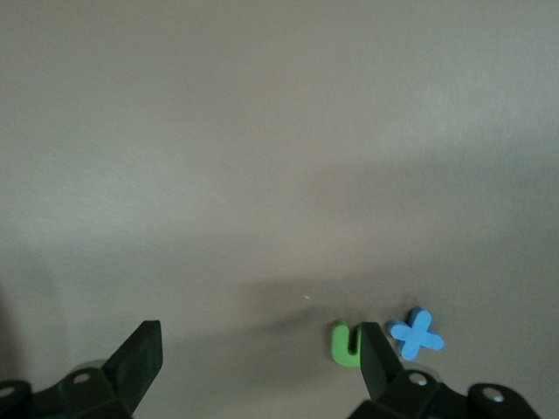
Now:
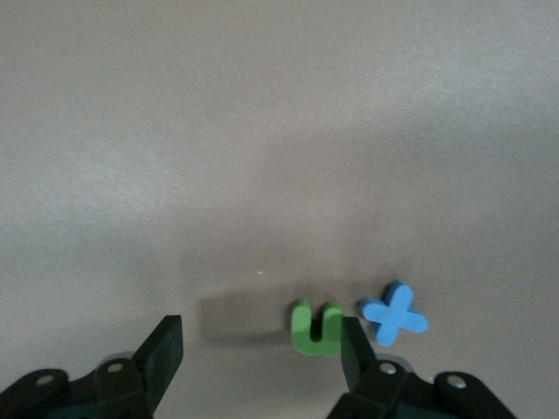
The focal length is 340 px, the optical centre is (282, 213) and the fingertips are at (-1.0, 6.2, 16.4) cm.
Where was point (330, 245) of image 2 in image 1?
[364, 276]
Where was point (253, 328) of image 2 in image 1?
[299, 342]
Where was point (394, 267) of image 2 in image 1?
[415, 295]
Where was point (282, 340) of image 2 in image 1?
[324, 352]
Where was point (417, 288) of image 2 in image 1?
[435, 313]
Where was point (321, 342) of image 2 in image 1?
[356, 355]
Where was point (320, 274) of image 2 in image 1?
[355, 300]
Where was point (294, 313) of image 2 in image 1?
[335, 331]
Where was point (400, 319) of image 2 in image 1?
[421, 338]
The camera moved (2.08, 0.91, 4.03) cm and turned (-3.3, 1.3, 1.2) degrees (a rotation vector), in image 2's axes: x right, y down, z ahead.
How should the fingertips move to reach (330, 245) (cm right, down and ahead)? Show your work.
Same point in image 1: (364, 276)
Lens distortion: small
Without the rotation = (364, 276) rotated by (3.3, -1.3, -1.2) degrees = (356, 254)
Parallax in x = 356 − 330 = 26 px
Pixels from centre = 356 − 282 = 74 px
Depth = (focal length × move right − pixels from centre × move ahead) / parallax = (340 × 2.08 − 74 × 4.03) / 26 = (707.2 − 298.22) / 26 = 408.98 / 26 = 15.7 cm
Right of the camera = (x − centre x) × depth / focal length = (330 − 282) × 15.7 / 340 = 2.2 cm
Down from the camera = (y − centre y) × depth / focal length = (245 − 213) × 15.7 / 340 = 1.5 cm
Offset = (right, down, depth) − fingertips = (2.2, 1.5, 15.7) − (-1.0, 6.2, 16.4) = (3.2, -4.7, -0.7) cm
If I closed now, would that point be between the fingertips? no
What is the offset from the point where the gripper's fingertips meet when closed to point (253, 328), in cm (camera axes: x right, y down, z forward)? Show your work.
Same point in image 1: (299, 342)
Lens distortion: small
Without the rotation = (299, 342) rotated by (3.3, -1.3, -1.2) degrees = (293, 320)
Parallax in x = 293 − 253 = 40 px
Pixels from centre = 293 − 282 = 11 px
Depth = (focal length × move right − pixels from centre × move ahead) / parallax = (340 × 2.08 − 11 × 4.03) / 40 = (707.2 − 44.33) / 40 = 662.87 / 40 = 16.6 cm
Right of the camera = (x − centre x) × depth / focal length = (253 − 282) × 16.6 / 340 = -1.4 cm
Down from the camera = (y − centre y) × depth / focal length = (328 − 213) × 16.6 / 340 = 5.6 cm
Offset = (right, down, depth) − fingertips = (-1.4, 5.6, 16.6) − (-1.0, 6.2, 16.4) = (-0.4, -0.6, 0.2) cm
If I closed now, would that point be between the fingertips? yes
